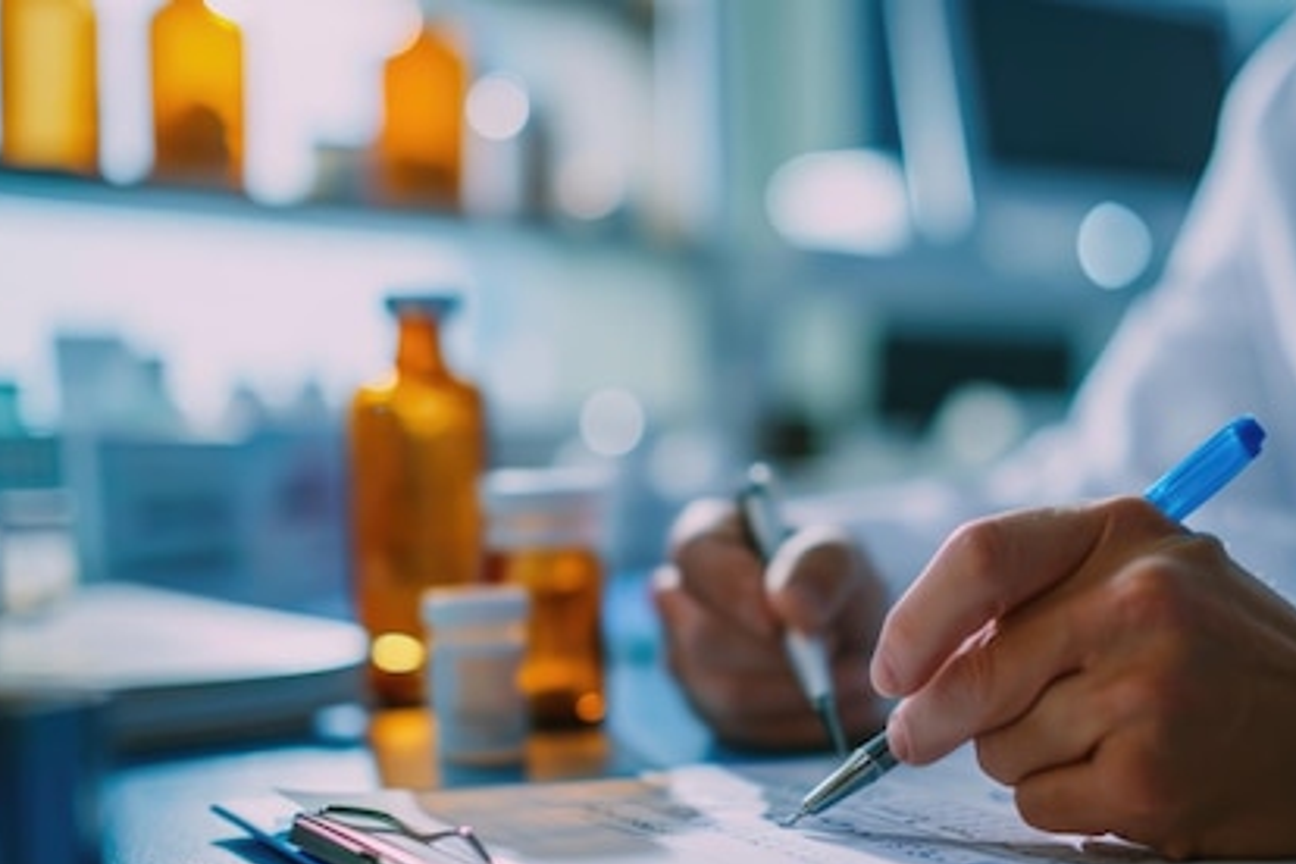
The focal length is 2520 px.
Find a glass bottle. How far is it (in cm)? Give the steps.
Position in the image: (411, 493)
Endpoints: (396, 702), (430, 295)
Apparent size = sqrt((430 - 396)**2 + (702 - 295)**2) = 408 px
True size ~ 14.8 cm
Distance = focal length * true size / apparent size = 2520 * 14.8 / 408 = 91.4 cm
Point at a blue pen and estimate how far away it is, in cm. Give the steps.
Position in the image: (1162, 493)
Endpoints: (787, 824), (1256, 424)
Apparent size = sqrt((1256 - 787)**2 + (824 - 424)**2) = 616 px
True size ~ 15.6 cm
Distance = focal length * true size / apparent size = 2520 * 15.6 / 616 = 63.8 cm
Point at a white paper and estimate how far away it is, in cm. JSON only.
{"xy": [840, 859], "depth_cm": 59.1}
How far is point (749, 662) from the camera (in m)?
0.802
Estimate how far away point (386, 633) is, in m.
0.914
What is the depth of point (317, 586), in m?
1.249
